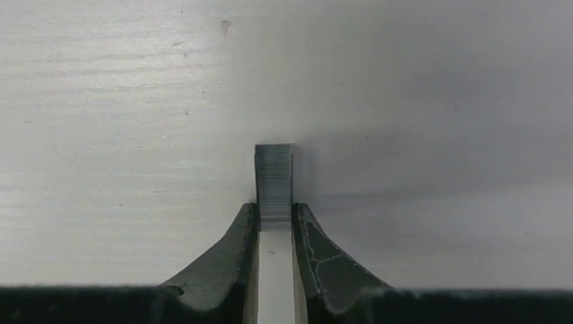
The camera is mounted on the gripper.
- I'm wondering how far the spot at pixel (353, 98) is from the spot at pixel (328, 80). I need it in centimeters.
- 1.0 cm
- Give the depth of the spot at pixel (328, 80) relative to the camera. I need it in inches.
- 5.2 in
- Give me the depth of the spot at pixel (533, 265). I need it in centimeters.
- 16.7 cm
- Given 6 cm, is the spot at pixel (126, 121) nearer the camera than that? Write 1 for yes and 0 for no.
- 0
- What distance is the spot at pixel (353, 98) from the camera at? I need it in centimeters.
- 13.4 cm
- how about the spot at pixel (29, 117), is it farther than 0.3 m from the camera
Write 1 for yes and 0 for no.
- 0
